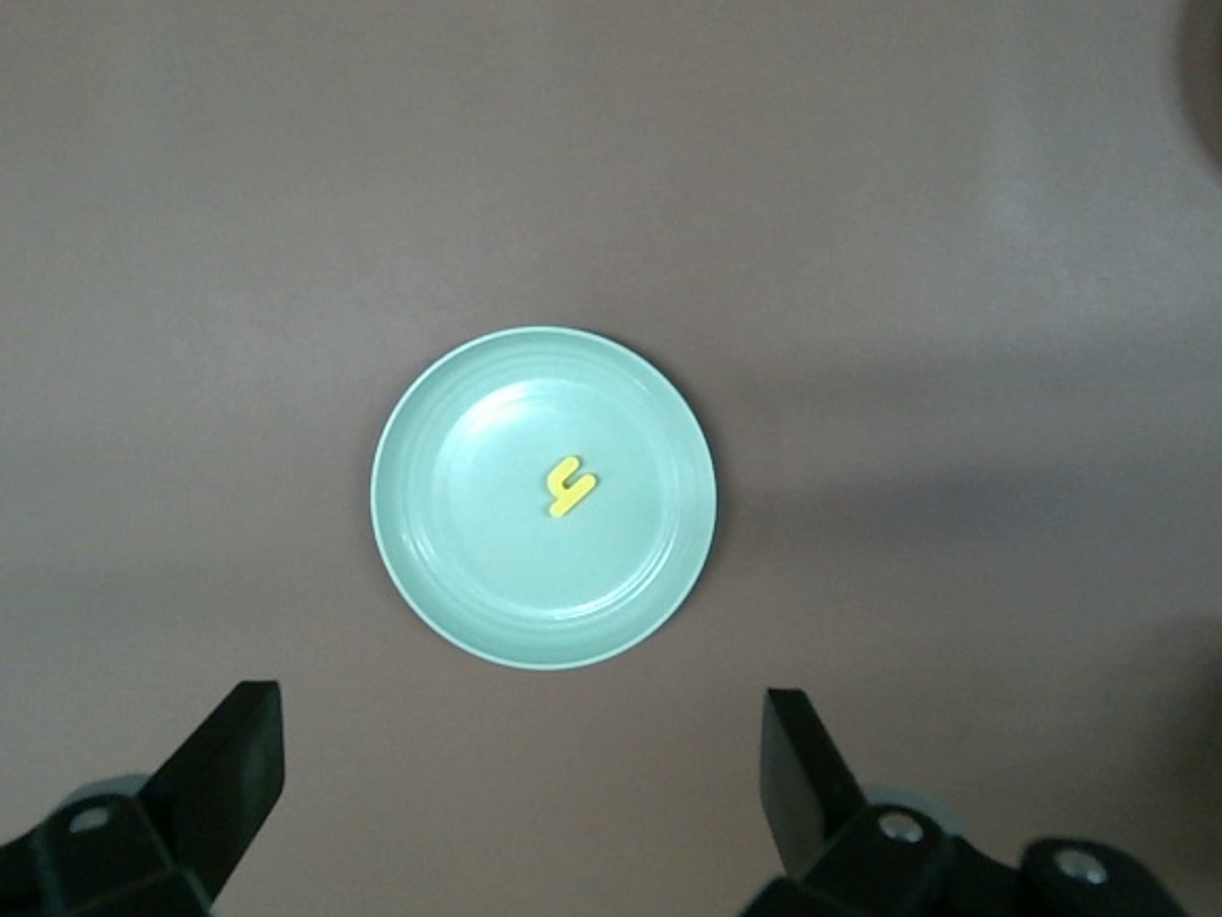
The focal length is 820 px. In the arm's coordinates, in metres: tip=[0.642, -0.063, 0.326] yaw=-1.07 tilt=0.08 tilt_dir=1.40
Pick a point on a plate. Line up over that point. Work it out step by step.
Plate: pixel (548, 504)
Spot straight below the gripper: (591, 502)
Offset right in the image ≈ -0.026 m
Offset up in the image ≈ -0.001 m
Image right, in the arm's axes = (cos(yaw), sin(yaw)) = (cos(-1.07), sin(-1.07)) = (0.480, -0.877)
Image up, in the arm's axes = (-sin(yaw), cos(yaw)) = (0.877, 0.480)
Move = offset right × image right + offset up × image up = -0.026 × (0.480, -0.877) + (-0.001) × (0.877, 0.480) = (-0.013, 0.022) m
Target = tip + move = (0.642, -0.063) + (-0.013, 0.022) = (0.629, -0.041) m
Distance to move = √((-0.013)² + 0.022²) = 0.026 m
Lined up to begin with (within 0.02 m)? 0.026 ≥ 0.02, so no
